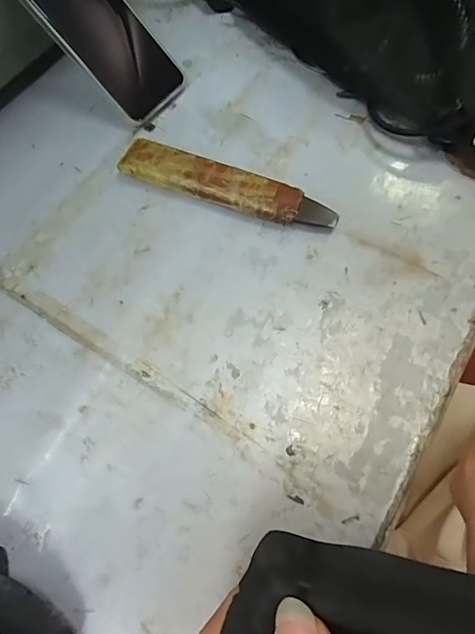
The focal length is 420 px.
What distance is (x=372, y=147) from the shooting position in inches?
14.66

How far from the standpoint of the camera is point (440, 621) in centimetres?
15.6

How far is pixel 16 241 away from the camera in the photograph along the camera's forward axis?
33.8 centimetres

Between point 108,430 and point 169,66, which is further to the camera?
point 169,66

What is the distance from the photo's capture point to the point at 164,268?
1.079 feet

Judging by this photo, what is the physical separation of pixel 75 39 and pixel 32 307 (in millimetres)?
237

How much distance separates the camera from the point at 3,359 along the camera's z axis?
11.78 inches

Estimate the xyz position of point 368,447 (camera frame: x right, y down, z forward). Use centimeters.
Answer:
(8.5, 8.5, 27.7)

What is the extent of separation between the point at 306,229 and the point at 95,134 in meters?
0.222

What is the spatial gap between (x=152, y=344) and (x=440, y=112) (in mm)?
297

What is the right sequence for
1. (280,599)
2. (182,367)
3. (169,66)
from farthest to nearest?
1. (169,66)
2. (182,367)
3. (280,599)

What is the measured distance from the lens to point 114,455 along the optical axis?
275 millimetres

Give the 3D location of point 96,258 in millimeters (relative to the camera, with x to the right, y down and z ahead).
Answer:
(-115, -48, 332)

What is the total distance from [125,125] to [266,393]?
28.3cm

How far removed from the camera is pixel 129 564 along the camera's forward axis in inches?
9.94

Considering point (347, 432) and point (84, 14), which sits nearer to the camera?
point (347, 432)

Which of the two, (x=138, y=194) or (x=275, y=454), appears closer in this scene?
(x=275, y=454)

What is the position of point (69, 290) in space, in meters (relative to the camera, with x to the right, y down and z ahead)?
(-0.133, -0.021, 0.322)

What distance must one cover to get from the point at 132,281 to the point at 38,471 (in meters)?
0.148

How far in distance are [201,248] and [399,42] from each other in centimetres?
24.6

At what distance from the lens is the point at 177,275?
0.327m

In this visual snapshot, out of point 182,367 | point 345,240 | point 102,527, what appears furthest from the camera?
point 345,240

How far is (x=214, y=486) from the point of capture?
26.9 centimetres
